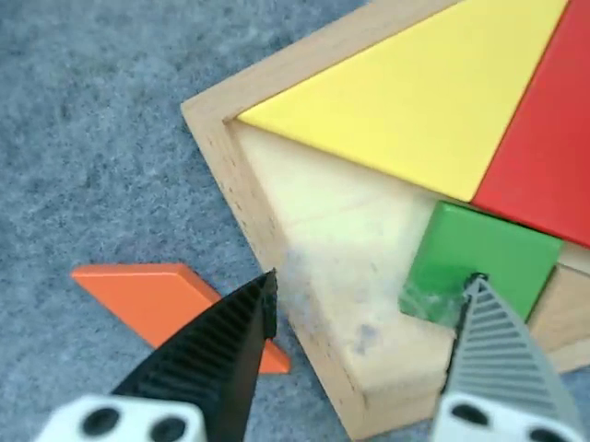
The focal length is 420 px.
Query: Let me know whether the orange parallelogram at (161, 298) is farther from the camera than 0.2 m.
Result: nope
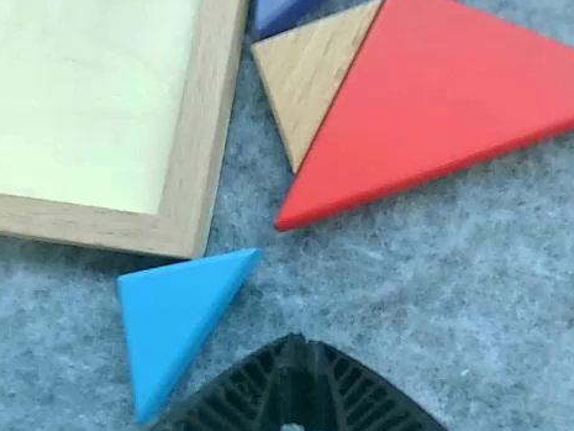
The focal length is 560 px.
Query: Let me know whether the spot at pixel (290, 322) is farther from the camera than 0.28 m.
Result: nope
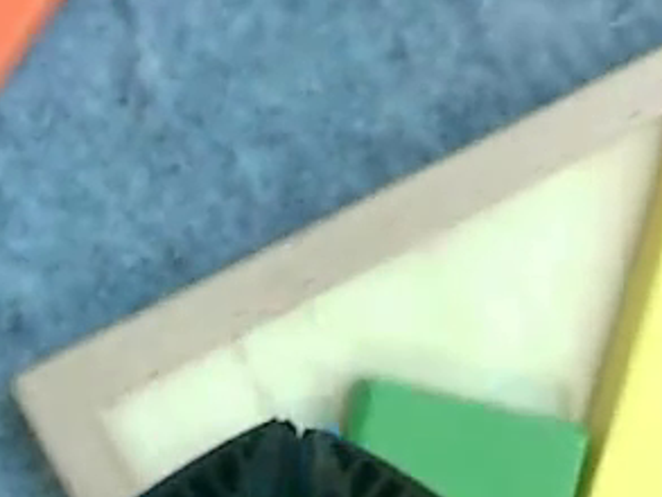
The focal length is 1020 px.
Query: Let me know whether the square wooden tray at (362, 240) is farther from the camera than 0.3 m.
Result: nope
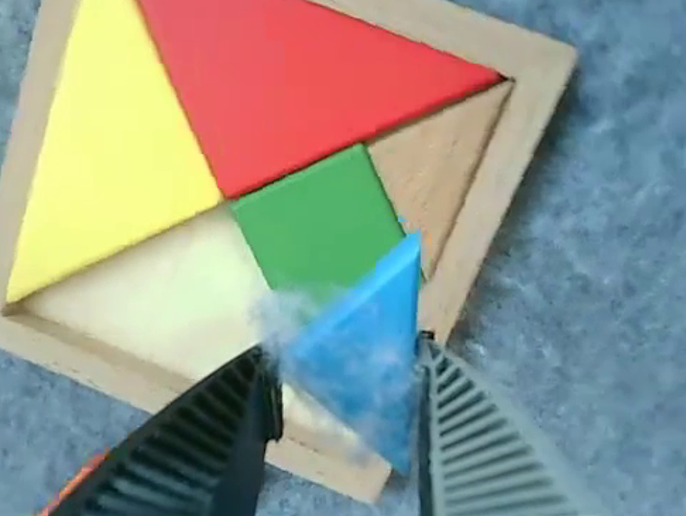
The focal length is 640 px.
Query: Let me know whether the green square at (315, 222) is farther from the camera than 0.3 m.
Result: nope
